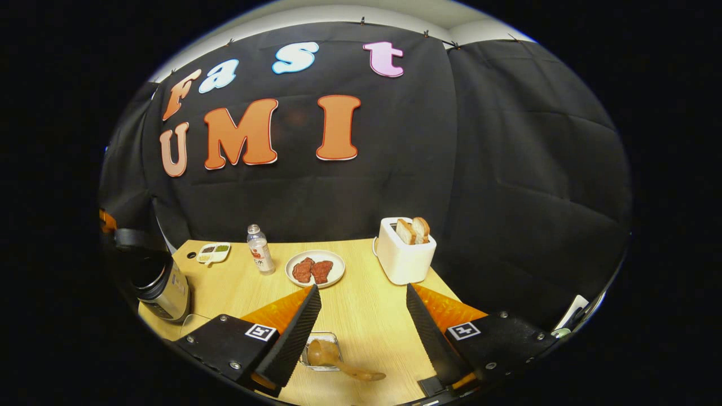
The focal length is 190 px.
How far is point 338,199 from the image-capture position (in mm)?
753

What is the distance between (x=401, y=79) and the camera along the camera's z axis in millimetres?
597

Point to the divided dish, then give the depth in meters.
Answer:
[213,252], 0.571 meters

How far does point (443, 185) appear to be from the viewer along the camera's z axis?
2.692 ft

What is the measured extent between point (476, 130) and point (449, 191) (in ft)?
1.226

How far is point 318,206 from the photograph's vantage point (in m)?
0.748

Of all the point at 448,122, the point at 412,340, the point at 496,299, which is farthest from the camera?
the point at 448,122

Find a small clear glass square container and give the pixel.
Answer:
(193, 324)

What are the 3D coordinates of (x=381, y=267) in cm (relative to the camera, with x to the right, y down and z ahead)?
(6.5, 23.1, 58.7)

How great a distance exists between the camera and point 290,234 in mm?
773

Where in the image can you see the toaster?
(403, 257)

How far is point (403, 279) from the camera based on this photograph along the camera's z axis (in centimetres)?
47.5

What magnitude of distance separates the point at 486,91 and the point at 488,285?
39.27 inches

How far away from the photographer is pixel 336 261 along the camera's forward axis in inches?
23.35

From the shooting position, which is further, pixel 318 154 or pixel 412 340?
pixel 318 154

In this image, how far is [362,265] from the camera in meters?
0.592

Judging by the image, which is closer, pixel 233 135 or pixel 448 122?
pixel 233 135

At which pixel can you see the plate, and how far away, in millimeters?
(314, 268), 547 millimeters

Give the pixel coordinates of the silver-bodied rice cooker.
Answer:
[161,282]

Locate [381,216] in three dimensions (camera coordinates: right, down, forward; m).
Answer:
(0.089, 0.046, 0.821)

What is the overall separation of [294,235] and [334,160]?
0.419m

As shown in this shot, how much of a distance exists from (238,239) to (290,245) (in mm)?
313

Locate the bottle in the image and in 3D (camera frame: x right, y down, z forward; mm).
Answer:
(259, 257), at (-316, 176, 479)
